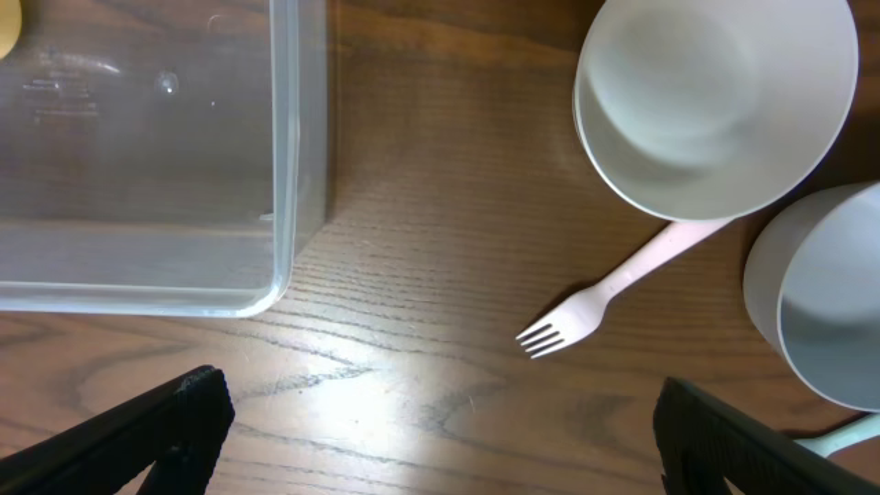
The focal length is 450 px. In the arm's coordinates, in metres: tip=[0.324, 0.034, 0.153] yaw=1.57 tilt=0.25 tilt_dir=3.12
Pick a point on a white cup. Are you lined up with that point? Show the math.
White cup: at (811, 281)
Spot straight below the gripper: (436, 254)
Gap right in the picture ~ 0.218 m
Gap up in the picture ~ -0.015 m
Picture right, in the arm's axes = (cos(yaw), sin(yaw)) = (cos(1.57), sin(1.57)) = (0.001, 1.000)
Picture up, in the arm's axes = (-sin(yaw), cos(yaw)) = (-1.000, 0.001)
Move = gap right * picture right + gap up * picture up = 0.218 * (0.001, 1.000) + (-0.015) * (-1.000, 0.001) = (0.015, 0.218) m
New position = tip + move = (0.324, 0.034) + (0.015, 0.218) = (0.339, 0.252) m
Distance to move = sqrt(0.015**2 + 0.218**2) = 0.219 m
Lined up (within 0.02 m)? 0.219 >= 0.02, so no
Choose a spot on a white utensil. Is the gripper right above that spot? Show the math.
White utensil: at (572, 321)
Spot straight below the gripper: (436, 254)
Gap right in the picture ~ 0.078 m
Gap up in the picture ~ -0.038 m
Picture right, in the arm's axes = (cos(yaw), sin(yaw)) = (cos(1.57), sin(1.57)) = (0.001, 1.000)
Picture up, in the arm's axes = (-sin(yaw), cos(yaw)) = (-1.000, 0.001)
Move = gap right * picture right + gap up * picture up = 0.078 * (0.001, 1.000) + (-0.038) * (-1.000, 0.001) = (0.038, 0.078) m
New position = tip + move = (0.324, 0.034) + (0.038, 0.078) = (0.362, 0.112) m
Distance to move = sqrt(0.038**2 + 0.078**2) = 0.087 m
Lined up (within 0.02 m)? 0.087 >= 0.02, so no
